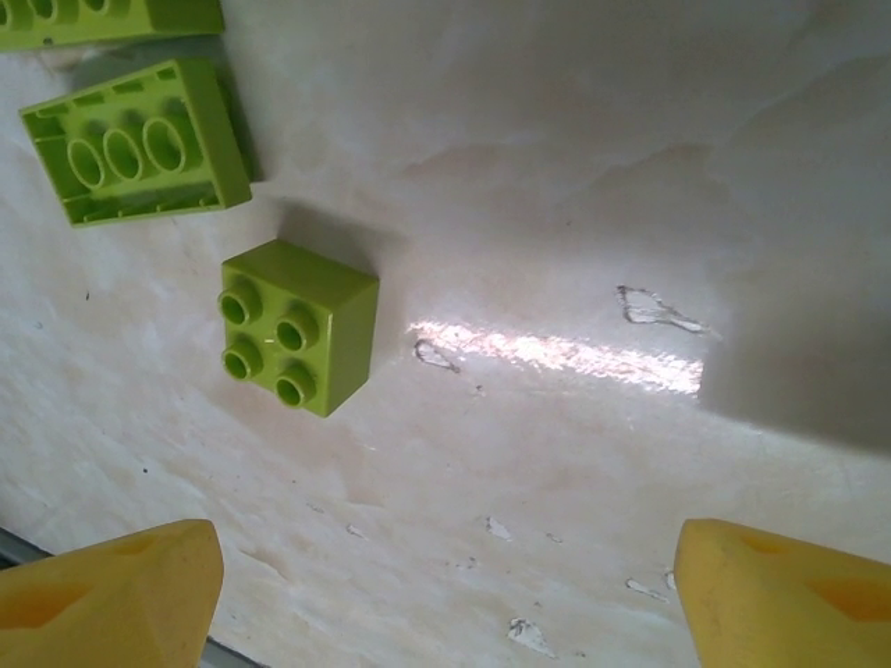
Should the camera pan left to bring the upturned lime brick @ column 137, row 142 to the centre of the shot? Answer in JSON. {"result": "yes"}
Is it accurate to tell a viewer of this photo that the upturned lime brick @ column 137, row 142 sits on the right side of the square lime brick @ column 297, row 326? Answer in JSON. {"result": "no"}
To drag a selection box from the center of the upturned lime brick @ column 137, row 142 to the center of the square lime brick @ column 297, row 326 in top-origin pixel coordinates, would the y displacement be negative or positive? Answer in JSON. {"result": "positive"}
